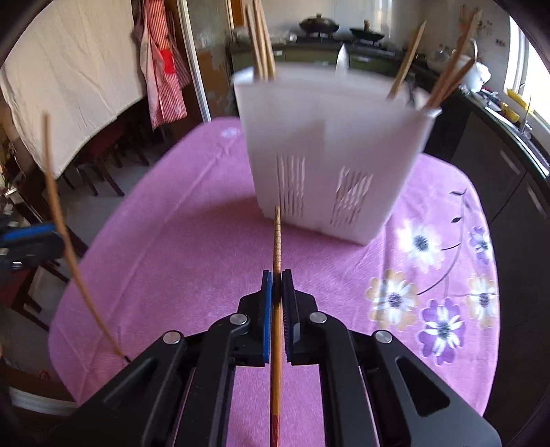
Relative to the camera, is the point at [354, 153] farther off than the point at [409, 146]? (Y/N) Y.
Check: the point at [251, 82] nearer than 0.25 meters to camera? (Y/N) Y.
Straight-line distance, the point at [354, 153] to the point at [177, 130]? (Unit: meters) Leave out the unit. 1.397
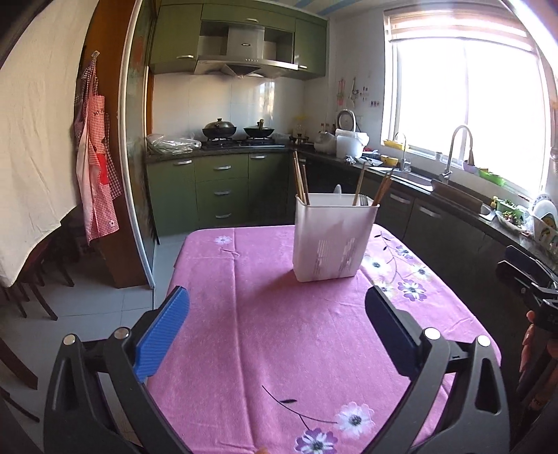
Relative to the camera, is the point at [369, 307] farther off than the point at [443, 151]? (Y/N) N.
Check: the point at [221, 392] nearer than 0.43 meters to camera? (Y/N) Y.
Straight-line distance, the point at [92, 229] to the point at [376, 117]? (Unit: meters) Leave out the unit. 2.224
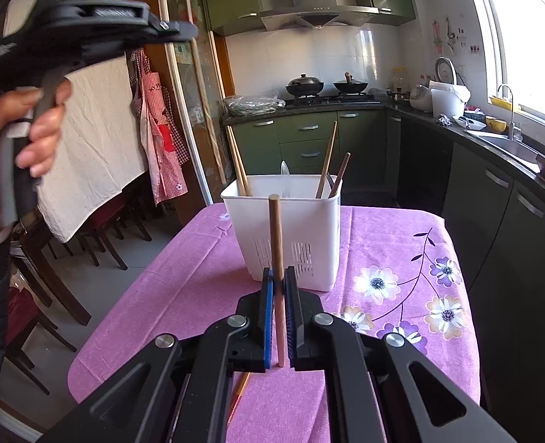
Relative to the camera, is the point at [421, 312] farther off than the point at [246, 319]? (Y/N) Y.
Check: the point at [185, 211] nearer than 3 meters to camera? (Y/N) Y.
Straight-line distance, the point at [259, 62] to the point at [417, 147]? (Unit: meters) Leave out the unit. 1.610
